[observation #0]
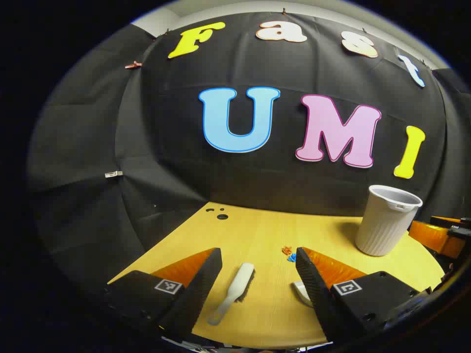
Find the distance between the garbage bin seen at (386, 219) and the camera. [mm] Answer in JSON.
{"estimate_mm": 279}
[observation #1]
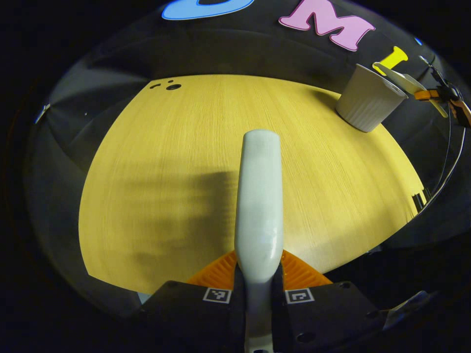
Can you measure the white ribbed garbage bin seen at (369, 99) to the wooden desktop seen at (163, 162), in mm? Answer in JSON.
{"estimate_mm": 561}
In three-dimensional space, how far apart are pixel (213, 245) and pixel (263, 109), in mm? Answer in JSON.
{"estimate_mm": 386}
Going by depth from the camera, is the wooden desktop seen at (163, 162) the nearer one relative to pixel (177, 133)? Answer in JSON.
{"estimate": true}
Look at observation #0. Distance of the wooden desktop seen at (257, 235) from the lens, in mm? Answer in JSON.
{"estimate_mm": 557}
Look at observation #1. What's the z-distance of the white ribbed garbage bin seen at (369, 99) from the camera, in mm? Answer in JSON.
{"estimate_mm": 272}
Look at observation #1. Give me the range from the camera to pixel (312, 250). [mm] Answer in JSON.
{"estimate_mm": 206}
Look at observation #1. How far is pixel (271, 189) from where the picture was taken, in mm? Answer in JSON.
{"estimate_mm": 114}
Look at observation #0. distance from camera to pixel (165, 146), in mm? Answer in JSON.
{"estimate_mm": 745}
